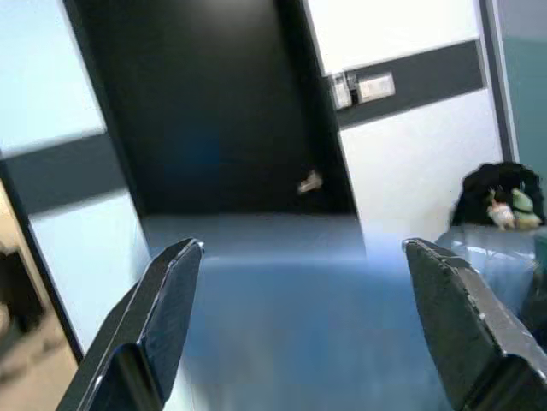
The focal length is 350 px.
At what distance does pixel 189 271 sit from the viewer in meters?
0.096

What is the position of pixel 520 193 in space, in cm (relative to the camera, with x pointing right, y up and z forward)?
(68.7, 3.7, 96.9)

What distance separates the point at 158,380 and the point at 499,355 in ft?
0.225

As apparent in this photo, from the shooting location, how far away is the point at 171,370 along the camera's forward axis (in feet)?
0.259

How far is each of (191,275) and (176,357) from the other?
23mm

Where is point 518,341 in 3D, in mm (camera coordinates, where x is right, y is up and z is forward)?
(47, -26, 66)

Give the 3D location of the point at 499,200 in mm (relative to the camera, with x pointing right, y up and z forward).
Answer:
(641, 15, 988)

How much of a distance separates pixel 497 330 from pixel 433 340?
23mm

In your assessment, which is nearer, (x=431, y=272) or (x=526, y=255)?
(x=431, y=272)

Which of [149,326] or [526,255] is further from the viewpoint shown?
[526,255]

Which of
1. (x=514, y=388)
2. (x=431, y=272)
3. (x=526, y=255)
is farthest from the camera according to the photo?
(x=526, y=255)

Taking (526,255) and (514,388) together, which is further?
(526,255)

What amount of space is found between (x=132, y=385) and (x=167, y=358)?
10 millimetres

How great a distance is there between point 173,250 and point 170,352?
2.6 cm

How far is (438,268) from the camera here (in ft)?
0.294

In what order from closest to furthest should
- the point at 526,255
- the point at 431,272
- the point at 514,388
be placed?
the point at 514,388 → the point at 431,272 → the point at 526,255

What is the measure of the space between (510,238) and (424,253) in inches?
37.74

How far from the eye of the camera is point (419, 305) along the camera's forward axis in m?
0.097

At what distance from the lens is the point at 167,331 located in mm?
78

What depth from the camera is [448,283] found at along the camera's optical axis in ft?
0.274

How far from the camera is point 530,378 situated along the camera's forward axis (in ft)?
0.207

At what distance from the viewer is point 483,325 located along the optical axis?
7.0 centimetres

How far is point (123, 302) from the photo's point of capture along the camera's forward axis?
0.077 meters
